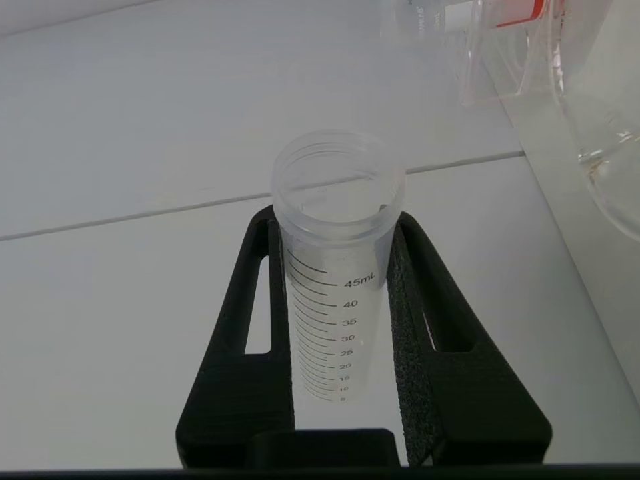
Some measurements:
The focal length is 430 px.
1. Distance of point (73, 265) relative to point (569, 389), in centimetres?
42.9 cm.
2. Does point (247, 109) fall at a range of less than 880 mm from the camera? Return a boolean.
True
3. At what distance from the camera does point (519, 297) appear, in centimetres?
33.5 cm.
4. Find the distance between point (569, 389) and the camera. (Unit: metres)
0.298 m.
